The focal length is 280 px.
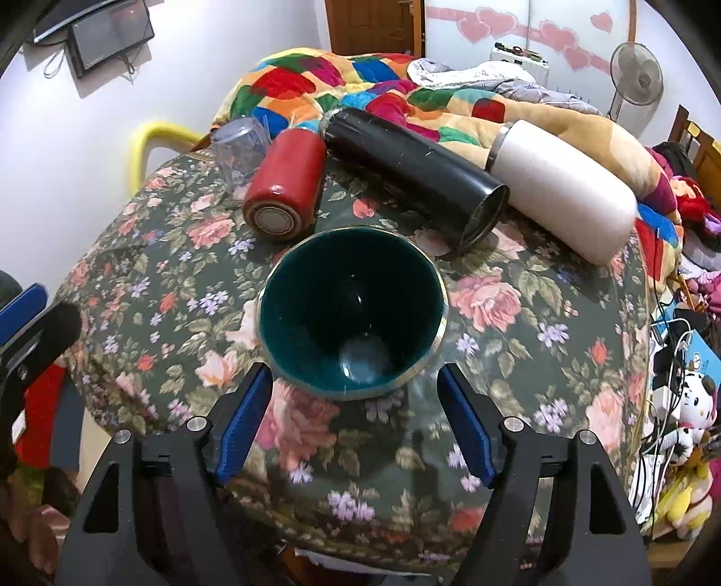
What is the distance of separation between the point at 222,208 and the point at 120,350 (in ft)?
0.624

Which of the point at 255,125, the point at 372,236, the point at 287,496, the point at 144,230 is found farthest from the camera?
the point at 144,230

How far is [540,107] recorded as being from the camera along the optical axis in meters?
0.404

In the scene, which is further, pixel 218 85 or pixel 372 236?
pixel 218 85

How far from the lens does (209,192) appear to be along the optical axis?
304 millimetres

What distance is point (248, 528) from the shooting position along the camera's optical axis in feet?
0.410

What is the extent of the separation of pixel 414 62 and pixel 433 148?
0.857m

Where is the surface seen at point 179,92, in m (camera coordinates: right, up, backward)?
(-0.859, 1.027, -0.897)

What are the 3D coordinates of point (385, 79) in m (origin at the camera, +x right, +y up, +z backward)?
(0.110, 0.705, -0.688)

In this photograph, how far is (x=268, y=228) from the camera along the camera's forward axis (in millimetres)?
214

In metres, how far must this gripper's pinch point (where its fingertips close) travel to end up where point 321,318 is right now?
0.034

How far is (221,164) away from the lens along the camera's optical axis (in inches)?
9.63

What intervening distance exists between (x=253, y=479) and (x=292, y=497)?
28mm

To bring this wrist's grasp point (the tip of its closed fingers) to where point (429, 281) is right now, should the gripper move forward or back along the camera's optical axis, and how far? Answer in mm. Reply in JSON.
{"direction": "back", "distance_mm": 25}

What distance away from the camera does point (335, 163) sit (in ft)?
0.931

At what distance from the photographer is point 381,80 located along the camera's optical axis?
0.685m

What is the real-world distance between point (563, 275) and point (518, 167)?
0.097 m

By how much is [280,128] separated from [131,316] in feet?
1.561

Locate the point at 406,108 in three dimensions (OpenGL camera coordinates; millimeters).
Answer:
(121, 415, -499)

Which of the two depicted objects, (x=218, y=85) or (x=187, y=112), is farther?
(x=218, y=85)

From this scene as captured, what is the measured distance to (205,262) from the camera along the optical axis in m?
0.239

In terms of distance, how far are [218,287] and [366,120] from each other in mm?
201

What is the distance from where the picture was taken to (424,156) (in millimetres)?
184

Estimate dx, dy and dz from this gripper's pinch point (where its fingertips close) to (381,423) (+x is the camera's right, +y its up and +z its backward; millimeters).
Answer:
(17, -38, -25)

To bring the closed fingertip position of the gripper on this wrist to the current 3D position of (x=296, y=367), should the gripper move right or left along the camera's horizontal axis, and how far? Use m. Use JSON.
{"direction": "left", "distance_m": 0.022}

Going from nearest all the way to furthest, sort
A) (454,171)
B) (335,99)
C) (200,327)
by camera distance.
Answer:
(454,171) → (200,327) → (335,99)

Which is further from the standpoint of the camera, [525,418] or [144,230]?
[144,230]
